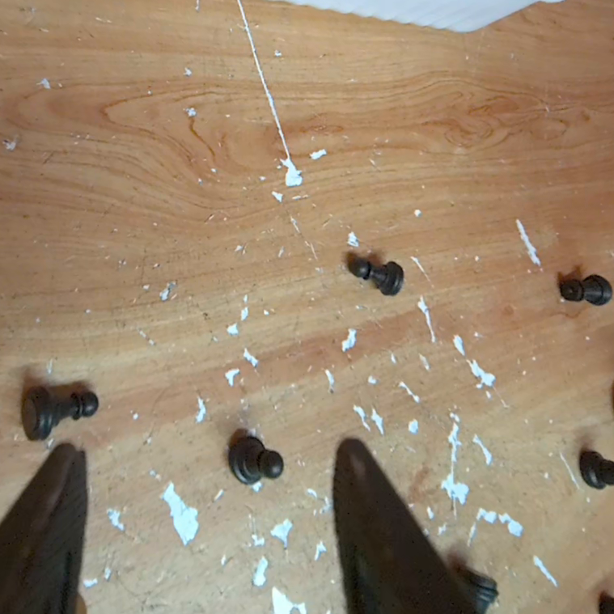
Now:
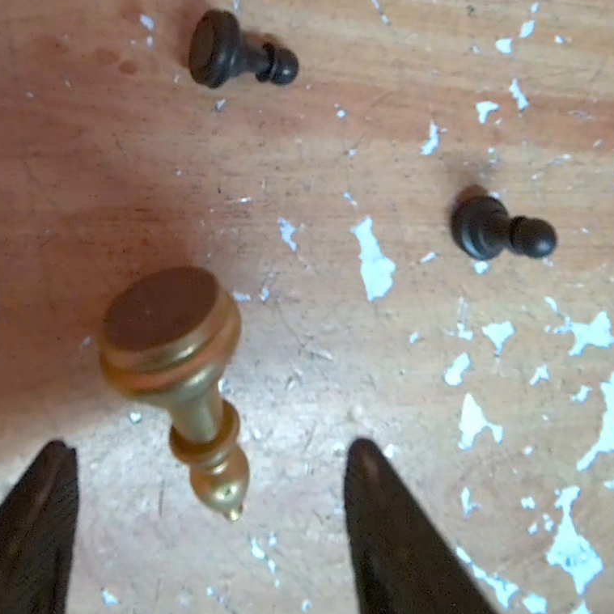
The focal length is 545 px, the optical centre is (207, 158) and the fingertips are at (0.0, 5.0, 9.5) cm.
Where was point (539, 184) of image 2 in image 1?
[280, 411]
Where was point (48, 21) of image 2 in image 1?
out of view
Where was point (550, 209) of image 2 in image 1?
[292, 426]
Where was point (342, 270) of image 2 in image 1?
[160, 530]
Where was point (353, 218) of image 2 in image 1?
[160, 487]
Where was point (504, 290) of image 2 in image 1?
[277, 496]
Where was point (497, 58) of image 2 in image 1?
[230, 339]
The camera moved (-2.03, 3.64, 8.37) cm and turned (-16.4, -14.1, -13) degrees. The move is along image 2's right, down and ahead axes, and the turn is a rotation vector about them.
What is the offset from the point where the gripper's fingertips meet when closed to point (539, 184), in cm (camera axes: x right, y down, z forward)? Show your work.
In image 1: (280, 411)
Lens distortion: small
Without the rotation = (280, 411) rotated by (16.4, 14.1, 13) degrees = (369, 272)
Disparity in x = 369 - 539 = -170 px
Pixels from centre = 369 - 207 = 162 px
Depth = (focal length × move right - pixels from centre × move ahead) / disparity = (545 × (-2.03) - 162 × 8.37) / (-170) = (-1106.35 - 1355.94) / (-170) = -2462.29 / (-170) = 14.5 cm
Right of the camera = (x - centre x) × depth / focal length = (539 - 207) × 14.5 / 545 = 8.8 cm
Down from the camera = (y - centre y) × depth / focal length = (184 - 158) × 14.5 / 545 = 0.7 cm
Offset = (right, down, depth) - fingertips = (8.8, 0.7, 14.5) - (0.0, 5.0, 9.5) = (8.8, -4.3, 5.0) cm
Between the fingers? no
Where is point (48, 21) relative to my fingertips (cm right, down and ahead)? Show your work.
In image 1: out of view, so can't triangulate
Estimated depth ≈ 11.6 cm
Right of the camera ≈ -3.4 cm
Down from the camera ≈ -2.7 cm
Offset = (right, down, depth) - fingertips = (-3.4, -2.7, 11.6) - (0.0, 5.0, 9.5) = (-3.4, -7.7, 2.1) cm
Between the fingers? no
